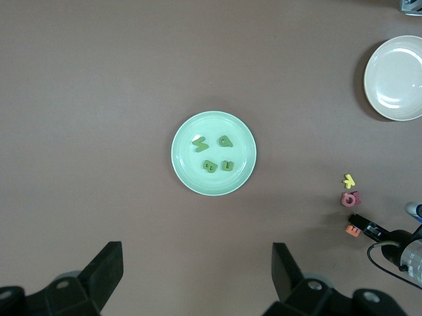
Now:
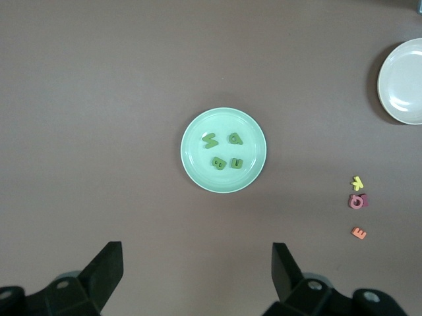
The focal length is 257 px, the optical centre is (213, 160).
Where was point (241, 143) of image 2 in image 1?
[231, 145]
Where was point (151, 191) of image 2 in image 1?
[143, 196]
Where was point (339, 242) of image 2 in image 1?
[333, 241]
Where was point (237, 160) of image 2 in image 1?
[227, 163]
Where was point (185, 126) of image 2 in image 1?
[175, 131]
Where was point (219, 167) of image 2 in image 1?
[211, 170]
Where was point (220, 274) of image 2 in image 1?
[216, 276]
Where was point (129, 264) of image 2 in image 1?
[125, 270]
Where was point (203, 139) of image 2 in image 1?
[193, 143]
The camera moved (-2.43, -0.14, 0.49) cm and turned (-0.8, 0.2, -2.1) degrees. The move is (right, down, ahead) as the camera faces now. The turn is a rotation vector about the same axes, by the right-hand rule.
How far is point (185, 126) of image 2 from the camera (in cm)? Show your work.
Match in image 1: (175, 131)
Lens distortion: small
Without the rotation = (175, 131) rotated by (0.8, -0.2, 2.1) degrees = (175, 126)
Shift in x = 175 − 185 = -10 px
Pixels from centre = 175 − 213 = -38 px
Depth = (focal length × move right − pixels from centre × move ahead) ÷ shift = (257 × (-2.43) − (-38) × 0.49) ÷ (-10) = (-624.51 − (-18.62)) ÷ (-10) = -605.89 ÷ (-10) = 60.6 cm
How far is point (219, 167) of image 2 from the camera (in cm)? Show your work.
Match in image 1: (211, 170)
Lens distortion: small
Without the rotation = (211, 170) rotated by (0.8, -0.2, 2.1) degrees = (210, 166)
Shift in x = 210 − 219 = -9 px, too small to triangulate
Estimated depth ≈ 61.2 cm
